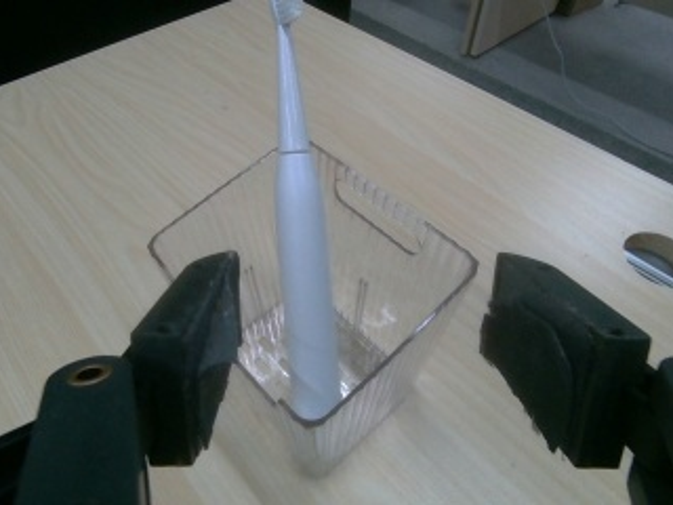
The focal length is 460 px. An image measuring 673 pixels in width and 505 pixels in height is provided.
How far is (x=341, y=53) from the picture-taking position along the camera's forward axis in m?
0.490

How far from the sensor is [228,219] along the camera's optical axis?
0.221m

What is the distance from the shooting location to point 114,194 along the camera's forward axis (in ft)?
1.177

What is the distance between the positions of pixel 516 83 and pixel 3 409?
1584 mm

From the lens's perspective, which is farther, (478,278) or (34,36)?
(34,36)

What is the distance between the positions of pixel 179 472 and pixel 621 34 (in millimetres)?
2036

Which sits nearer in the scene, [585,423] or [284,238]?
[585,423]

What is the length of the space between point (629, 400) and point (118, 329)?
284mm

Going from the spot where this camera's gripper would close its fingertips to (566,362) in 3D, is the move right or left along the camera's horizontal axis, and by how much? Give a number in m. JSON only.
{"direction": "right", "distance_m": 0.031}

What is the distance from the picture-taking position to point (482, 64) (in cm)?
154.4

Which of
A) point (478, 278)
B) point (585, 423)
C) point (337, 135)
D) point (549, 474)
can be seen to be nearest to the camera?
point (585, 423)

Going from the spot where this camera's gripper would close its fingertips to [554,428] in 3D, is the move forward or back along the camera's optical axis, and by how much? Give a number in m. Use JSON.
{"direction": "back", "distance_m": 0.037}

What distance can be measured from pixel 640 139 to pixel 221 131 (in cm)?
134.8

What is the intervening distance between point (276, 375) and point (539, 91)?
4.863 feet

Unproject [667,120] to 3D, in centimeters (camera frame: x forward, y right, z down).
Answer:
(137.2, 98.0, -39.0)

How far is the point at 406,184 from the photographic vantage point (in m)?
0.370

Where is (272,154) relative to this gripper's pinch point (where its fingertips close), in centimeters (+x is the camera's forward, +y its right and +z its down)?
(10.5, -3.6, -5.3)

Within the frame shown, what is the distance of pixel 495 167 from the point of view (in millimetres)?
384

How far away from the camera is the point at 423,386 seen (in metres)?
0.268

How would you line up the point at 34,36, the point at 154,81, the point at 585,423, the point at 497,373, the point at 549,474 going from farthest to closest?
1. the point at 34,36
2. the point at 154,81
3. the point at 497,373
4. the point at 549,474
5. the point at 585,423

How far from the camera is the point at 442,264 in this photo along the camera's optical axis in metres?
0.192

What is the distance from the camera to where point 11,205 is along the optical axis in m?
0.350

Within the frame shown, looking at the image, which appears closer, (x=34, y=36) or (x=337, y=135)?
(x=337, y=135)

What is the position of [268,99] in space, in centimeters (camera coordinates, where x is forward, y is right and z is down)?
(43.9, -6.6, -14.7)

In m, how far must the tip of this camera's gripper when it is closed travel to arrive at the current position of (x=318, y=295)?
0.098

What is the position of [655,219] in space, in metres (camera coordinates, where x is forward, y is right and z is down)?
(0.350, 0.240, -0.025)

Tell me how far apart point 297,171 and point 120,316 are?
167mm
